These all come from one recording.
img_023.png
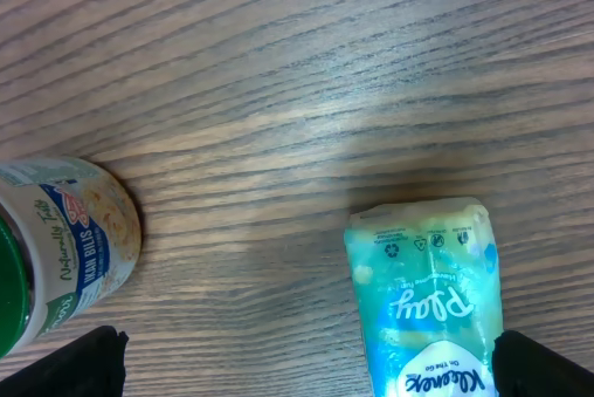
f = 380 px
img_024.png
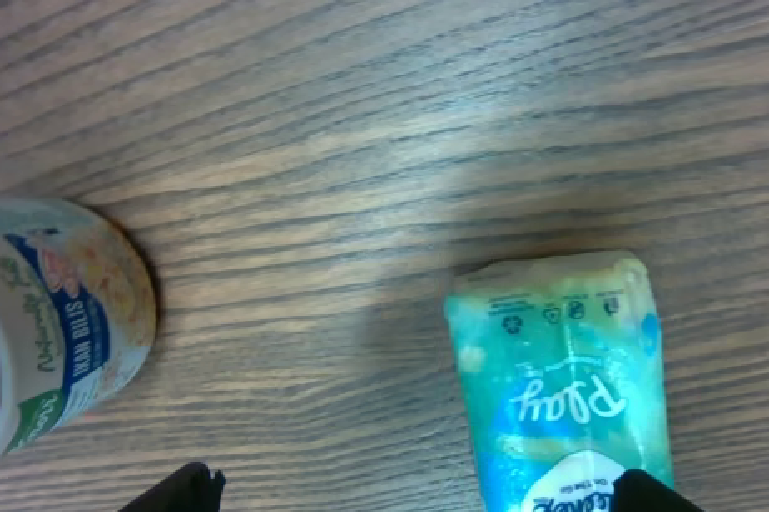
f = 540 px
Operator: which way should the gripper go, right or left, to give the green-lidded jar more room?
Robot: Right
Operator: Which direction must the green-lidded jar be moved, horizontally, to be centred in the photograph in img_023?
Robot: Right
